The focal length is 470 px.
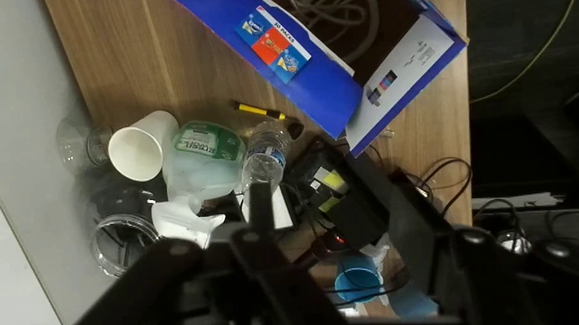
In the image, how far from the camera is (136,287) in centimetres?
10.1

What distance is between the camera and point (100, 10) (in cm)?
69.8

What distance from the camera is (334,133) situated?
52.0 cm

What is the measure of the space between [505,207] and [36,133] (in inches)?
38.09

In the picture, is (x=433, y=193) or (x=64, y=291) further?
(x=433, y=193)

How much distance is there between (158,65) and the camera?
73.5 cm

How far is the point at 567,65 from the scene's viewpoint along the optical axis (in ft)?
4.57

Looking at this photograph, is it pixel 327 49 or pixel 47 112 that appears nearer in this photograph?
pixel 327 49

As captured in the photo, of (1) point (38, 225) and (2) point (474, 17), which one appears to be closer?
(1) point (38, 225)

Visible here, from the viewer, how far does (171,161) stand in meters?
0.68

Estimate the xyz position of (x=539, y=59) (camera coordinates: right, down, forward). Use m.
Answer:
(0.701, -0.291, 1.390)

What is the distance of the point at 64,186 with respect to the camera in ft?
2.44

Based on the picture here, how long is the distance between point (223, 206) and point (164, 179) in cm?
14.2

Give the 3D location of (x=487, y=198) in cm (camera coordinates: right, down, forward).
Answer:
(46.3, 8.4, 116.0)

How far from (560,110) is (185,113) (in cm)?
118.7

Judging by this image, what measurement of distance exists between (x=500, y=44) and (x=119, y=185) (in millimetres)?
1132

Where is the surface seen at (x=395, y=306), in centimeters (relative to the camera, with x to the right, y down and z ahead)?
(18.5, 25.4, 85.7)

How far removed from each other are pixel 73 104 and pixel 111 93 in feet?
0.27

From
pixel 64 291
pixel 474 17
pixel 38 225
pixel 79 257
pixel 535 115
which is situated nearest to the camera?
pixel 38 225

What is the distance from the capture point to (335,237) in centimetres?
80.1

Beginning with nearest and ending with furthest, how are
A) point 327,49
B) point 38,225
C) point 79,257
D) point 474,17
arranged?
point 327,49 → point 38,225 → point 79,257 → point 474,17

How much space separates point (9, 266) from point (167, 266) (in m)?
0.62

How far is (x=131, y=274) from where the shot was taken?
4.18 inches
